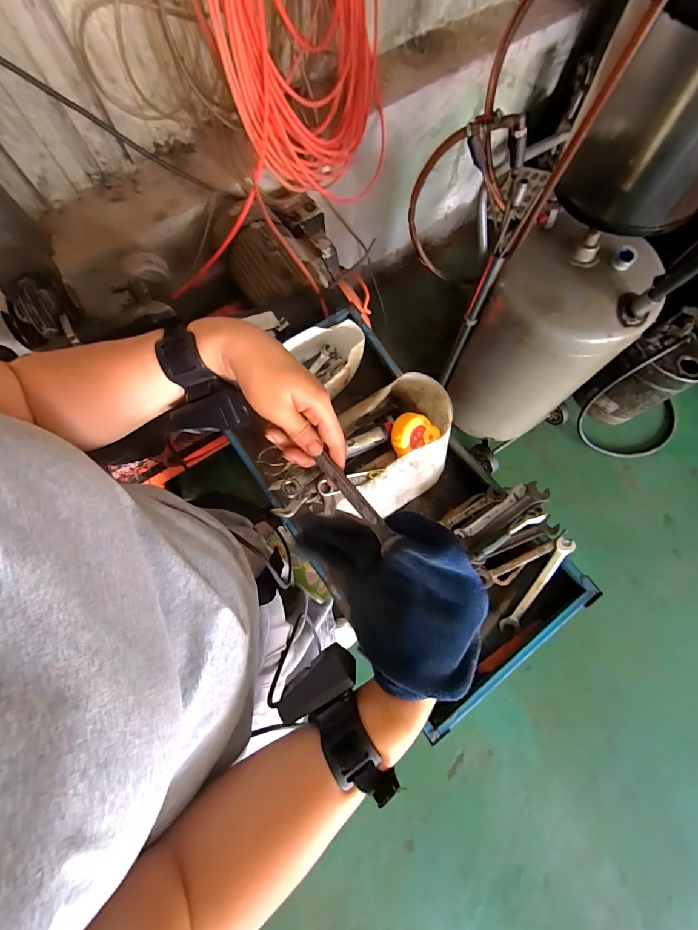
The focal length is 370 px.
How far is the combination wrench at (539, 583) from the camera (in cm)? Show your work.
Opposite edges: (570, 538), (502, 630)
Physical span across the line of sight ≈ 19.1 cm
Span in pixels = √((570 - 502)² + (630 - 538)²) = 114 px
Depth = focal length × physical span / span in pixels = 370 × 19.1 / 114 = 62.0 cm
